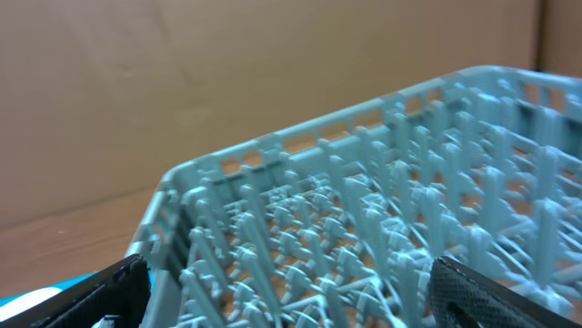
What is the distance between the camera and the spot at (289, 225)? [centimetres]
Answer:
38.7
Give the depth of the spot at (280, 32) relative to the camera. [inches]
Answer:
21.4
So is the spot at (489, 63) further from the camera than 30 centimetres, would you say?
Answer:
Yep.
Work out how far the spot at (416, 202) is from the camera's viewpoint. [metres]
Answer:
0.335
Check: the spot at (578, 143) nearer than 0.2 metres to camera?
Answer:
Nope.
